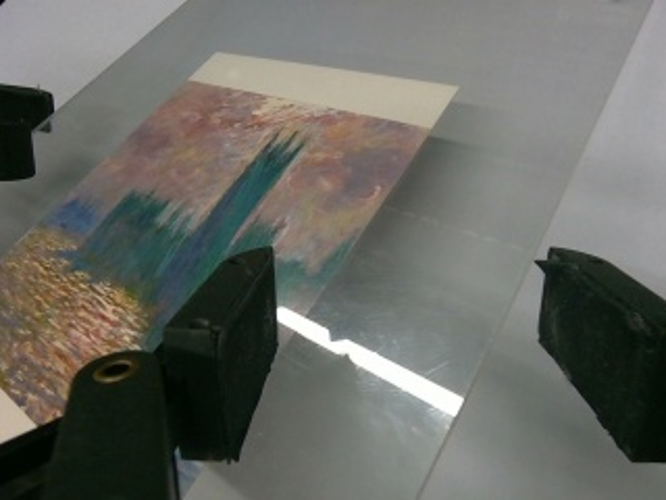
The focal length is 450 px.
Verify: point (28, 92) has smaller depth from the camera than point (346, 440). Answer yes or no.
No.
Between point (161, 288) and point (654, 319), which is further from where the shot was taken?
Point (161, 288).
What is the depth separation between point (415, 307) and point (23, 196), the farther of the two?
135 millimetres.
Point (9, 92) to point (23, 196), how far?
80 millimetres.
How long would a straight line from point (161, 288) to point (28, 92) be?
161 millimetres.
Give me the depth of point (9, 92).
233 millimetres.
